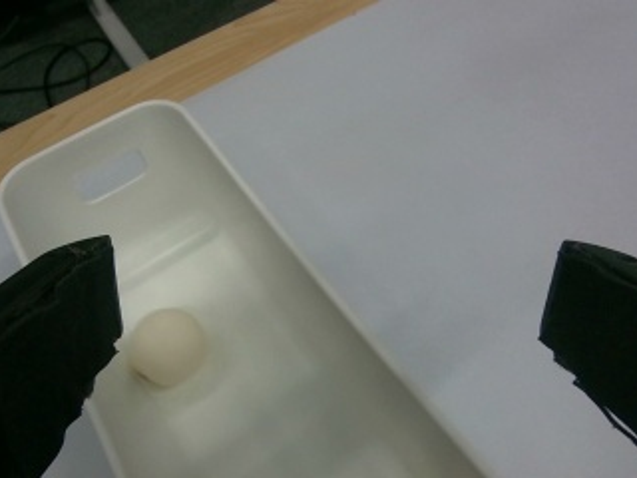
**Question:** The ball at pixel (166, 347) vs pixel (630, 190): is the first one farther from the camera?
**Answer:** No

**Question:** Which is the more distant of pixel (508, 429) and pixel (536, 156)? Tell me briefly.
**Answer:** Pixel (536, 156) is further.

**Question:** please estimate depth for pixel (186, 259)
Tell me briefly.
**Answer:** That's 27.5cm.

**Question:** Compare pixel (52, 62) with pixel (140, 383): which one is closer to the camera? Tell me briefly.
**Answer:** Pixel (140, 383), by the look of it.

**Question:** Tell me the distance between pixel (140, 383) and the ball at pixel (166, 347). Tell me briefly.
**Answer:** Roughly 2.4cm.

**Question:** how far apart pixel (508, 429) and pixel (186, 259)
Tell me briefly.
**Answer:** About 20.6cm, straight-line.

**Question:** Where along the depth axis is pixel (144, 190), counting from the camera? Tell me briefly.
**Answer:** 25.3cm from the camera.

